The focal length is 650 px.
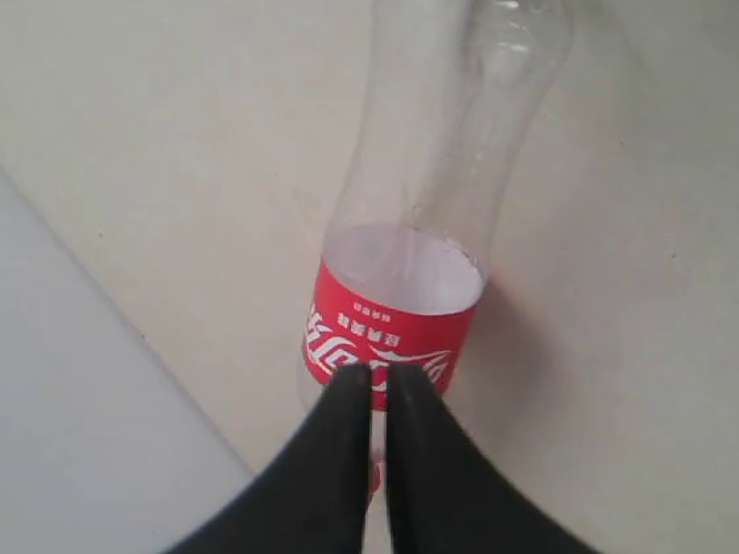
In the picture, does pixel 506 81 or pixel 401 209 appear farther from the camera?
pixel 401 209

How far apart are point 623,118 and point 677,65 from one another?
0.02 meters

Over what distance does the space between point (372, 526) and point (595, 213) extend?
0.21 metres

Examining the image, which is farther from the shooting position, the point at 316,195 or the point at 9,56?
the point at 9,56

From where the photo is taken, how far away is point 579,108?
0.23 metres

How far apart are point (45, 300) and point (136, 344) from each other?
5.6 centimetres

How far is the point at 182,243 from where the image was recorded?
0.35m

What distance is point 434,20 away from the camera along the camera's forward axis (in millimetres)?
237

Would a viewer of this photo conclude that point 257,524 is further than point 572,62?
No

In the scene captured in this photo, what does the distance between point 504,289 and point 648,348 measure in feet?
0.19

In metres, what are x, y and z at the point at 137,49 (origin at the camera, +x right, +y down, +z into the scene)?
(-0.112, -0.111, 0.313)

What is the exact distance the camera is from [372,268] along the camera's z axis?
0.762ft

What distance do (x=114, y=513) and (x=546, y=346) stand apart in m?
0.24

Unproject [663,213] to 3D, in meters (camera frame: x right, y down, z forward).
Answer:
(0.102, -0.022, 0.225)

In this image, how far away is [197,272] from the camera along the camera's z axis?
35.1 cm

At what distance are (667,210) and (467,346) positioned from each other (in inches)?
3.94

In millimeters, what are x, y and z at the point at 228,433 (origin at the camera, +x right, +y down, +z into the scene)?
(-82, 91, 388)

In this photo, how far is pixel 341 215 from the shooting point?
0.955ft

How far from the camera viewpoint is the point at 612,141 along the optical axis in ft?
0.73

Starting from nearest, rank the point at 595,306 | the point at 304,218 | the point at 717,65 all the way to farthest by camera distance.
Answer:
the point at 717,65 → the point at 595,306 → the point at 304,218

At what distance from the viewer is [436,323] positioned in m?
0.23

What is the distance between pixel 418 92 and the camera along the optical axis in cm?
25.1

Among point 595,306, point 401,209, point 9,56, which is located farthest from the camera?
point 9,56
